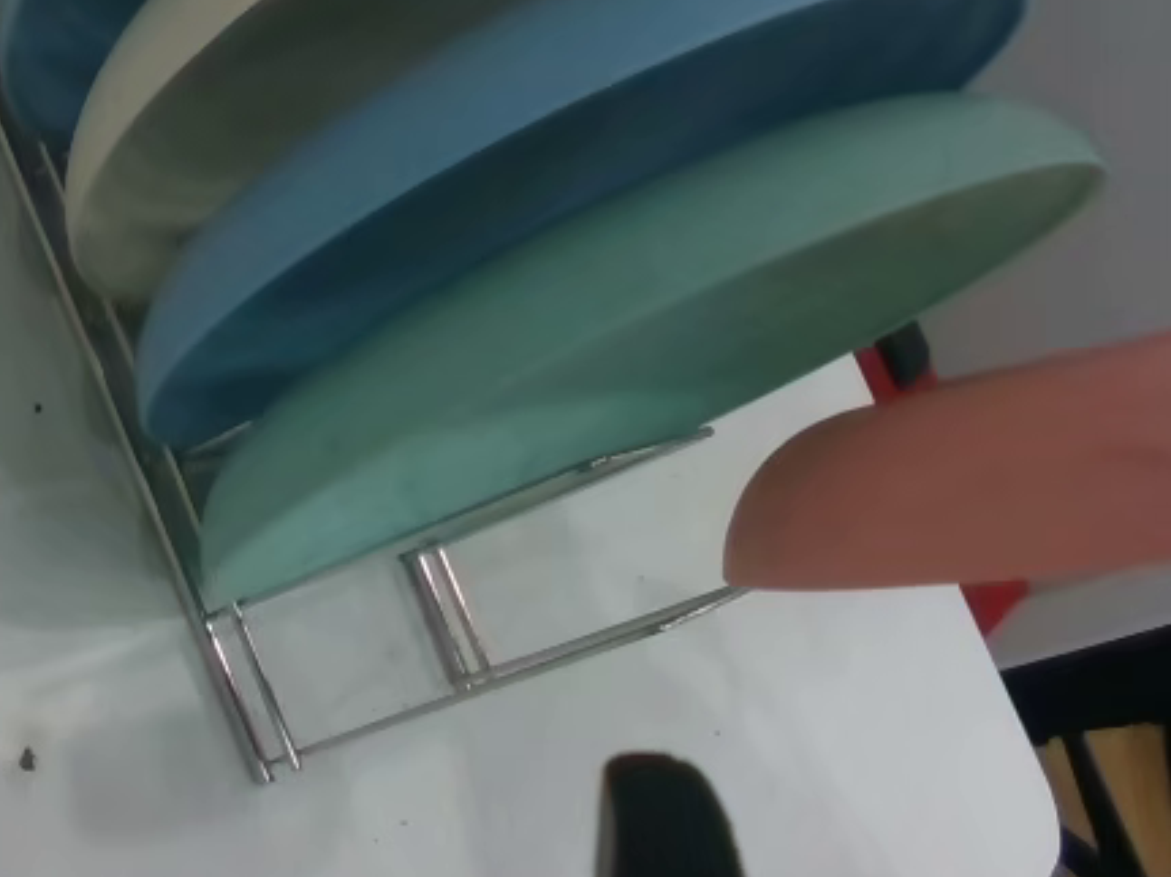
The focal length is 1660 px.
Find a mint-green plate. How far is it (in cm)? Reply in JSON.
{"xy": [726, 275], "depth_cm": 24.8}
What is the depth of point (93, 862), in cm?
32.5
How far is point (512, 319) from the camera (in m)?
0.253
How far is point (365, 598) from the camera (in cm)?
40.8
